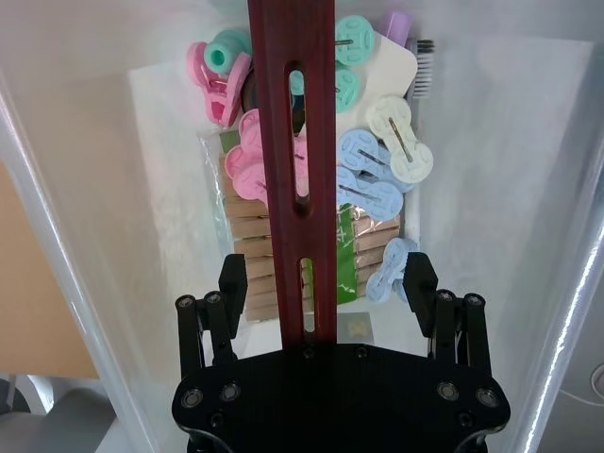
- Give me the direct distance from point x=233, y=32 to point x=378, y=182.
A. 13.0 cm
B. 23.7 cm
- A
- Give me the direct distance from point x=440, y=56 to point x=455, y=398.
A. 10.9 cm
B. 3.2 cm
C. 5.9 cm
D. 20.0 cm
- D
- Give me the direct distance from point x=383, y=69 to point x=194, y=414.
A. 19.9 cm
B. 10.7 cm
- A
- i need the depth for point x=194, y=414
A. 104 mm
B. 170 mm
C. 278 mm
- A
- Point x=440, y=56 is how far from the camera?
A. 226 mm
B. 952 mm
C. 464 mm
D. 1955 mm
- A
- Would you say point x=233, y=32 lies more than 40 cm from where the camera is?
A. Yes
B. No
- B
